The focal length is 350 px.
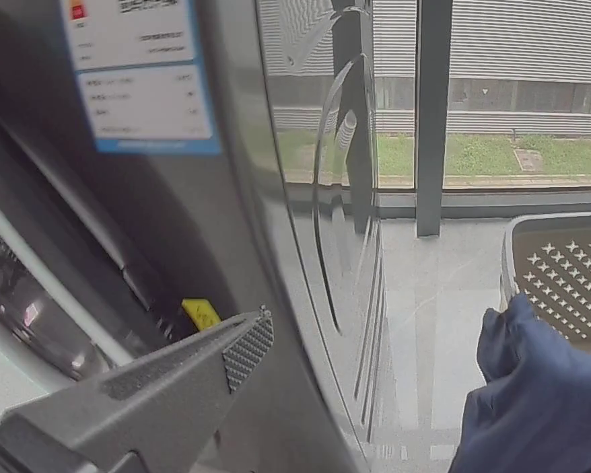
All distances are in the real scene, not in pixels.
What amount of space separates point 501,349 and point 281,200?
329 millimetres

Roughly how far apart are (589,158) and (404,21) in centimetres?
72.3

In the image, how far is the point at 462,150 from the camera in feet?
2.964

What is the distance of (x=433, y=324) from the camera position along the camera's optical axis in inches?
28.84

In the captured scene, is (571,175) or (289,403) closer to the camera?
(289,403)

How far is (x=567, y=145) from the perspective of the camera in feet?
2.590

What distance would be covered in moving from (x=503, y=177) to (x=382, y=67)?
1.679 feet

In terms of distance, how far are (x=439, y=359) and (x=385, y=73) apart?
67.2cm

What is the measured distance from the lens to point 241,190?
0.504 ft

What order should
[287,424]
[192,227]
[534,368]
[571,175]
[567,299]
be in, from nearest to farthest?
[192,227], [534,368], [287,424], [567,299], [571,175]

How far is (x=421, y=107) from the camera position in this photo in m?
0.698

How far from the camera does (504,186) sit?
937 millimetres

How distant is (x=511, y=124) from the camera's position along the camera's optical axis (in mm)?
806

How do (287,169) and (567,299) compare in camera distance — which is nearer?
(287,169)

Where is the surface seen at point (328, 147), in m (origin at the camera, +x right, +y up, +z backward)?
(0.022, 0.064, -0.251)

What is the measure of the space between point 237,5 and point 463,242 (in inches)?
35.91

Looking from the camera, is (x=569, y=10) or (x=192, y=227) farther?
(x=569, y=10)

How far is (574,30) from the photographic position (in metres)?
0.577

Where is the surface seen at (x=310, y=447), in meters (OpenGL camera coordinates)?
(0.002, -0.226, -0.374)

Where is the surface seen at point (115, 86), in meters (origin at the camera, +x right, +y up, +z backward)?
(-0.077, 0.055, -0.137)

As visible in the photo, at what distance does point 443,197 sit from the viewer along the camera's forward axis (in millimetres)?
973

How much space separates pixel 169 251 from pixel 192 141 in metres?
0.074

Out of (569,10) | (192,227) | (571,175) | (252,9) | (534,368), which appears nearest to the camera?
(252,9)
